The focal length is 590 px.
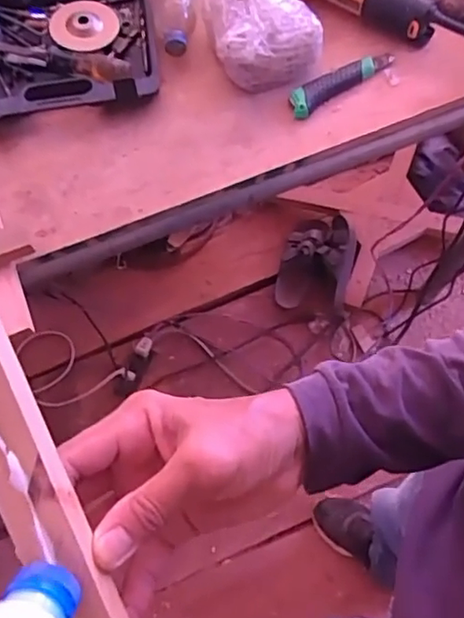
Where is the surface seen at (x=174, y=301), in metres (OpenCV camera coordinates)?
(-0.143, -0.020, 1.474)

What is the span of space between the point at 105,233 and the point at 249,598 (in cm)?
88.7

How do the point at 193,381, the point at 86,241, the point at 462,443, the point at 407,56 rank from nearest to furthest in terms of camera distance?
the point at 462,443 → the point at 86,241 → the point at 407,56 → the point at 193,381

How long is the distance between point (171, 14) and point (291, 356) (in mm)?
842

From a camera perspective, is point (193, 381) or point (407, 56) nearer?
point (407, 56)

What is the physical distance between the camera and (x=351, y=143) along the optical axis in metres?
0.78

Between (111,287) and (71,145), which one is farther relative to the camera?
(111,287)

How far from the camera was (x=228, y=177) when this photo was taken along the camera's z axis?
749mm

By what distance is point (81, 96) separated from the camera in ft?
2.49

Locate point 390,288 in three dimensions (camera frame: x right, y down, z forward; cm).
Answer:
(40.9, -5.3, 151.1)

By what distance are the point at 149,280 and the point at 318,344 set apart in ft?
1.47

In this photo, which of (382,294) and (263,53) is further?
(382,294)

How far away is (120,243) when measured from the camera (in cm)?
76.2

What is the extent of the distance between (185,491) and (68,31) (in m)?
0.73

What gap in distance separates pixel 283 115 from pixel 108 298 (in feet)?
2.52

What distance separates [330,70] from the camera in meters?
0.80

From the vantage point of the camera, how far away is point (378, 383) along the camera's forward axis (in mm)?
332

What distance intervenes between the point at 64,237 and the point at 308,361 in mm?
814

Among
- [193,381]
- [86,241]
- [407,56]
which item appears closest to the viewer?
[86,241]

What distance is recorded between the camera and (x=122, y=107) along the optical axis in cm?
76.5

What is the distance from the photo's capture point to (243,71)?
0.77 m

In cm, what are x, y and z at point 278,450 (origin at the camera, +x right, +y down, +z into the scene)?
(2.4, 7.3, 30.2)

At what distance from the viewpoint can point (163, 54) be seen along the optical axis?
0.79 meters
